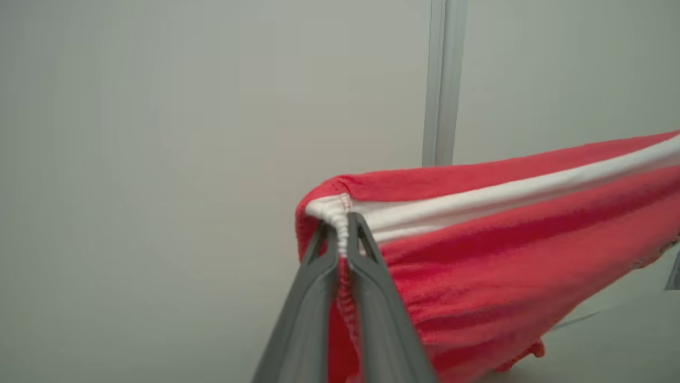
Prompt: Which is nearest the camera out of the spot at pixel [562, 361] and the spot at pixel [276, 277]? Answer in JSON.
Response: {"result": "spot at pixel [562, 361]"}

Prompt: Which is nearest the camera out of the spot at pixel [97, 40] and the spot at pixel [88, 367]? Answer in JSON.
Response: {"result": "spot at pixel [97, 40]"}

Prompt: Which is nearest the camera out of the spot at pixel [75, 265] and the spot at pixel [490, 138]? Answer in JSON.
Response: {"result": "spot at pixel [75, 265]"}

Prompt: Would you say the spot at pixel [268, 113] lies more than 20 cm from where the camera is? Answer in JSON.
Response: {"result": true}

